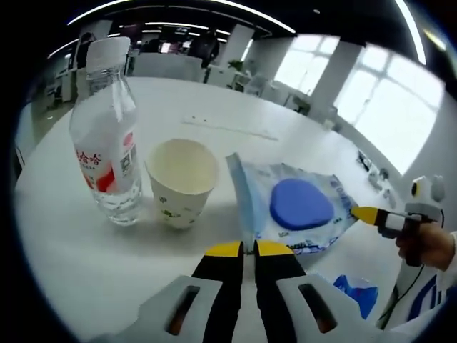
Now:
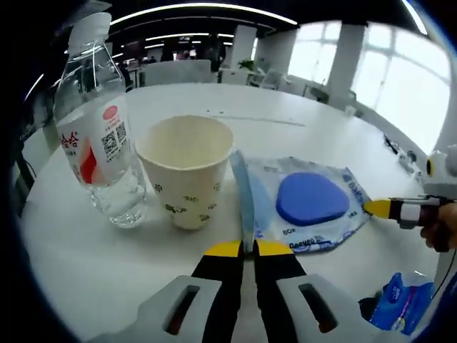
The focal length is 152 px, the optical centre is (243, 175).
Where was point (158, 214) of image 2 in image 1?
[153, 214]
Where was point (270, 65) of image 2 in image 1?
[259, 68]
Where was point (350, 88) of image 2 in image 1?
[333, 102]
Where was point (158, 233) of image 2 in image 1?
[152, 231]
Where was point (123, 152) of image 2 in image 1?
[133, 168]
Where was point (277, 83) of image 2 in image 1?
[262, 87]
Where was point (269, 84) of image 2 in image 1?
[254, 88]
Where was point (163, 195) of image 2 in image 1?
[166, 205]
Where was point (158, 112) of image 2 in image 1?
[147, 111]
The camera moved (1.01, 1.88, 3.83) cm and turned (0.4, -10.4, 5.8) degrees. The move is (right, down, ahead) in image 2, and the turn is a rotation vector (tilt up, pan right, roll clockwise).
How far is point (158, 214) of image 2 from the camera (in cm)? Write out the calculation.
Same point in image 1: (153, 214)
Lens distortion: too large to triangulate
Depth ≈ 13.0 cm
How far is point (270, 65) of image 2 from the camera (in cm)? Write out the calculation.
Same point in image 1: (259, 68)
Lens distortion: too large to triangulate
Depth ≈ 395.0 cm
